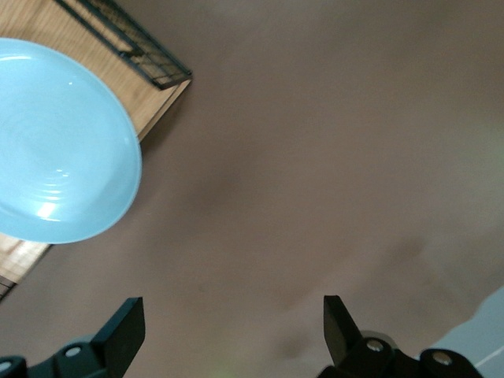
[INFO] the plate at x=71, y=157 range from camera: 30.0 centimetres
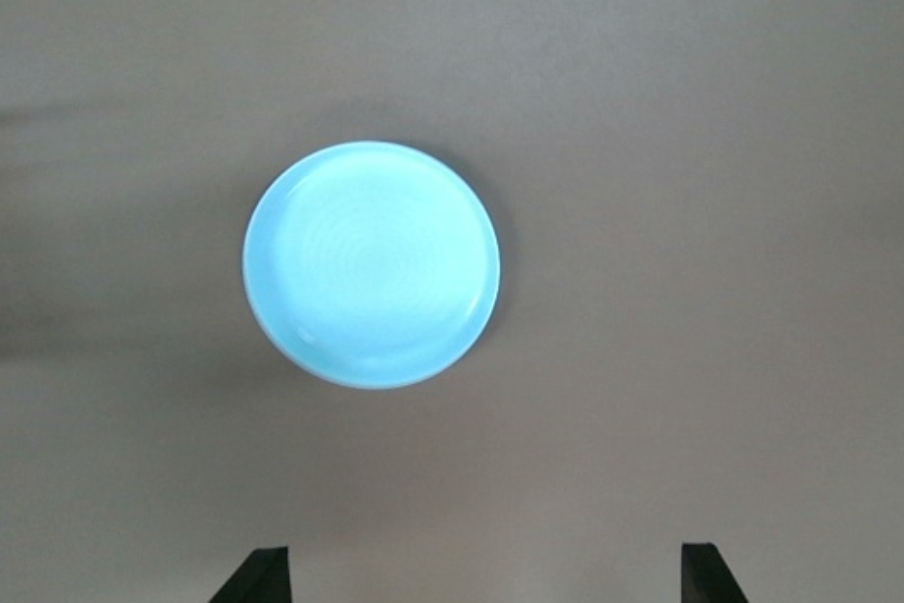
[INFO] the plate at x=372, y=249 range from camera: 49.9 centimetres
